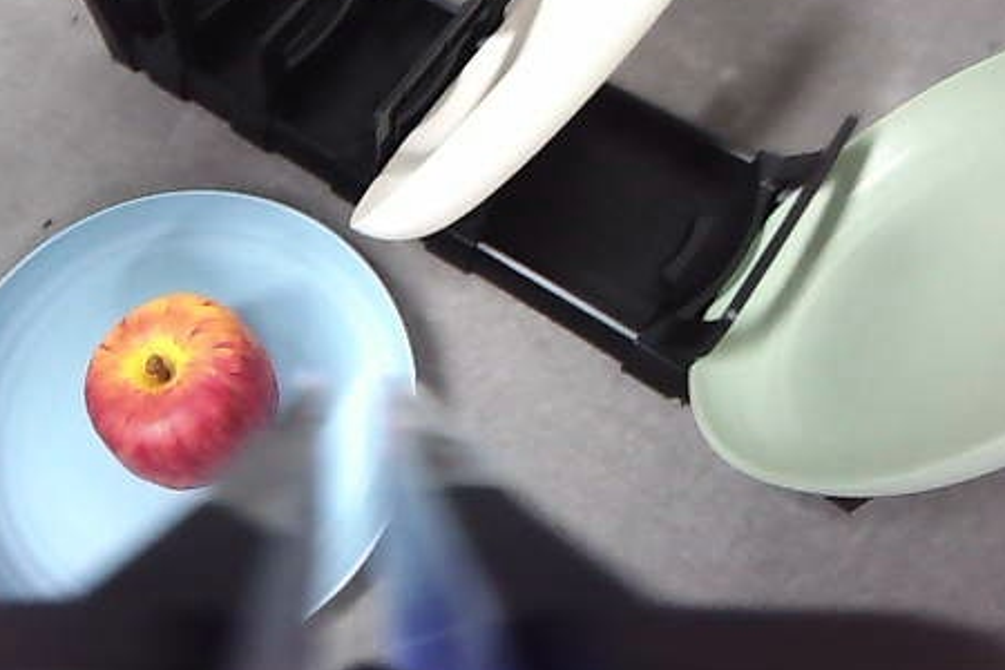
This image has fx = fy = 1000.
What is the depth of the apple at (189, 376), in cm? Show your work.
Real size ≈ 6.6 cm
Endpoints: (113, 453), (243, 323)
Size in the image = √((243 - 113)² + (453 - 323)²) = 184 px
Depth = focal length · real size / size in the image = 1000 · 6.6 / 184 = 35.9 cm
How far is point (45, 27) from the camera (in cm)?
54.0
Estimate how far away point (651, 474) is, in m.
0.41
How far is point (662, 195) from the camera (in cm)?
46.1
